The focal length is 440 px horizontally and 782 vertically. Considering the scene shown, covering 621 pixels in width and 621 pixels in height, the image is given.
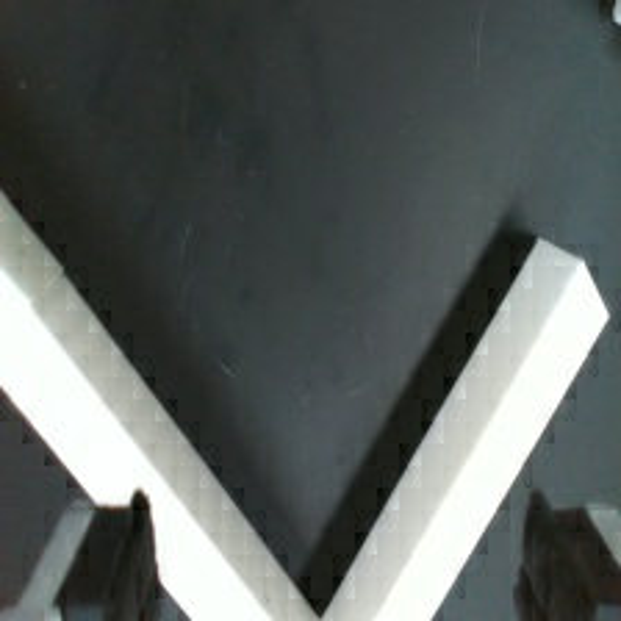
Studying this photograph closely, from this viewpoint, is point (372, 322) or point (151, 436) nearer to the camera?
point (151, 436)

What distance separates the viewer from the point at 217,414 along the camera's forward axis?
7.72 inches

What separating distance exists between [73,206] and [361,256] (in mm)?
119

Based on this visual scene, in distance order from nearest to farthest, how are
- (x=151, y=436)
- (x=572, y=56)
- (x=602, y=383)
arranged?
(x=151, y=436)
(x=572, y=56)
(x=602, y=383)

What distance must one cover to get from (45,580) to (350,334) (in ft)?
0.473

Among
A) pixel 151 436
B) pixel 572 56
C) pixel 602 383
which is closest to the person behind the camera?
pixel 151 436

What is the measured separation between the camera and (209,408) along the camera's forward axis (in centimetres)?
19.5

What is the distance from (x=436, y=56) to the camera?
188 millimetres

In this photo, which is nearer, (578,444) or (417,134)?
(417,134)

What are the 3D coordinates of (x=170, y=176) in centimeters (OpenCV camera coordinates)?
(-5.9, -3.0, 17.9)

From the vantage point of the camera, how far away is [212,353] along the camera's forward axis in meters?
0.192

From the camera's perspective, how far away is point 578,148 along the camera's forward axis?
20.5 centimetres

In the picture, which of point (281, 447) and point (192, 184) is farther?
point (281, 447)

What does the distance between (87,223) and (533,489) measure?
0.224 meters

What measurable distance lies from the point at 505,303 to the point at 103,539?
0.184 meters

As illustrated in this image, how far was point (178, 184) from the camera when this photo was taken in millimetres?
180

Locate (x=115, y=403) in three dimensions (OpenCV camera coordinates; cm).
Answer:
(-7.7, 2.1, 16.9)

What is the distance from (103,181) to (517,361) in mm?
177

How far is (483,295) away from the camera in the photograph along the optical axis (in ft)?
0.683

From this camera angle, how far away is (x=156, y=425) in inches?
7.18

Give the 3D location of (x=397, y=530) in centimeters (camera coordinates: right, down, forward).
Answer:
(3.8, 5.9, 20.3)

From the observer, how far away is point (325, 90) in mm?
183

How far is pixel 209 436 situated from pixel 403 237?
0.331ft
